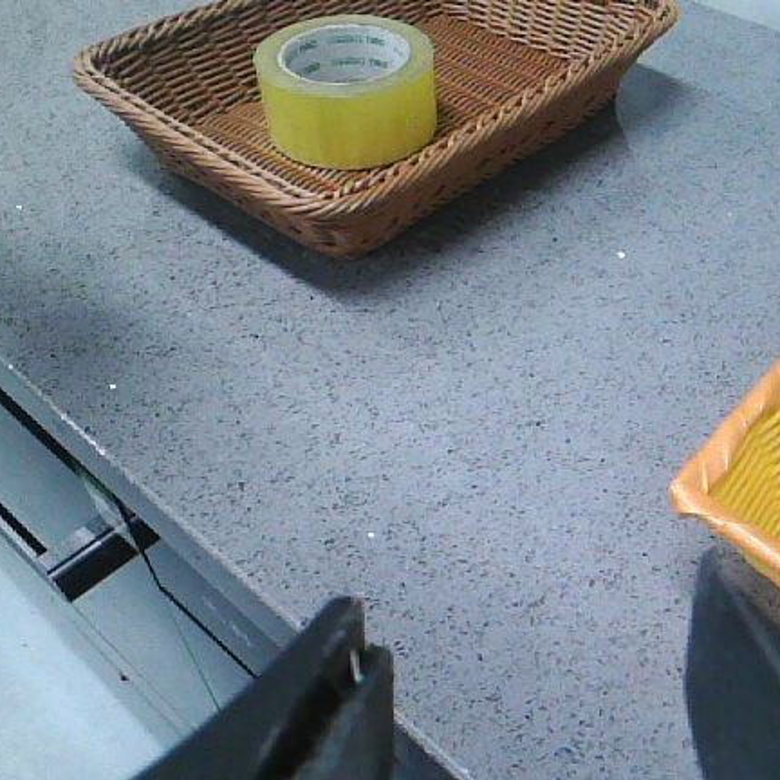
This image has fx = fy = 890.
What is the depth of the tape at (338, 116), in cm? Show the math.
Real size ≈ 10.4 cm
Edges: (263, 98), (434, 85)
Size in pixels = √((434 - 263)² + (98 - 85)²) = 171 px
Depth = focal length · real size / size in pixels = 890 · 10.4 / 171 = 54.1 cm
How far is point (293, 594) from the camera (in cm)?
36.7
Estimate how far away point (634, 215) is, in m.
0.559
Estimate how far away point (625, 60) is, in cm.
58.1
